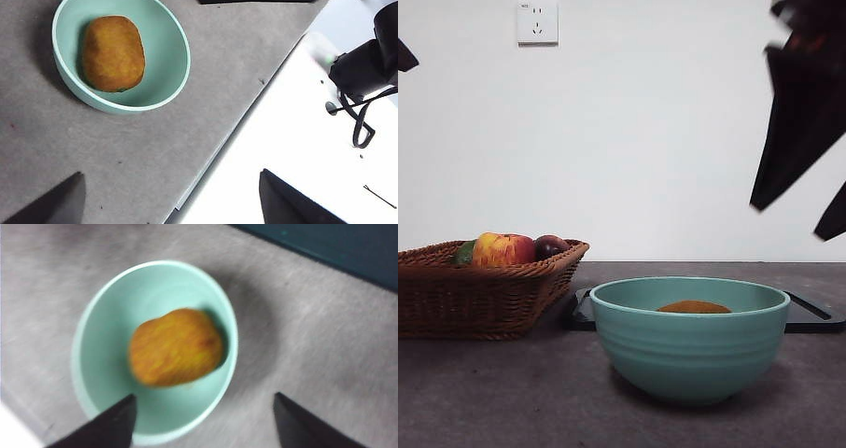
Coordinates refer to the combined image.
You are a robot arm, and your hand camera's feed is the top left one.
**Question:** Distance and direction, both horizontal and vertical, from the gripper's aim to the teal bowl near <172, 34> in centimetres? Digits only. Positive means left and up.
**Answer:** [0.2, 0.1]

**Question:** Hey, is the hand aimed at the orange-brown fruit near <112, 53> to within about 4 cm? Yes or no?
**Answer:** No

**Question:** Give me the depth of the orange-brown fruit near <112, 53>. Answer in centimetres. Digits only.
**Answer:** 30.9

